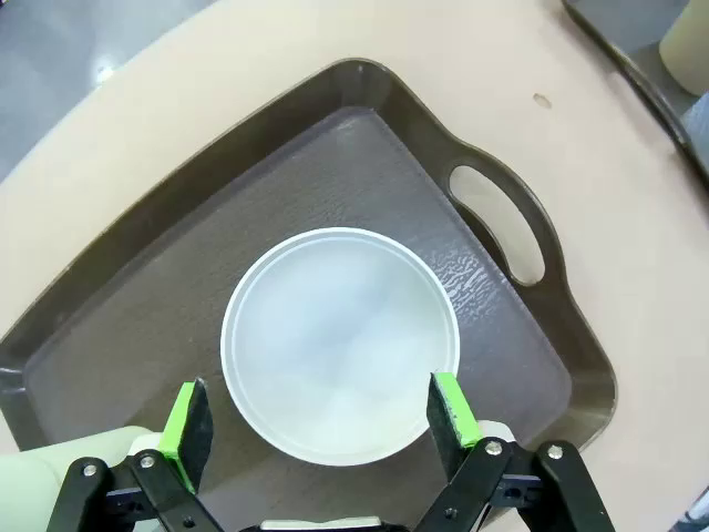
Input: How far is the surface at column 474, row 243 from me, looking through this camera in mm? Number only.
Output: 241
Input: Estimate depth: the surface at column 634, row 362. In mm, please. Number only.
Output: 230
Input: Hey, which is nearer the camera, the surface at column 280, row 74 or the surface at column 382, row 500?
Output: surface at column 382, row 500
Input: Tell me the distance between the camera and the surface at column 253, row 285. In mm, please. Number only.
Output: 192
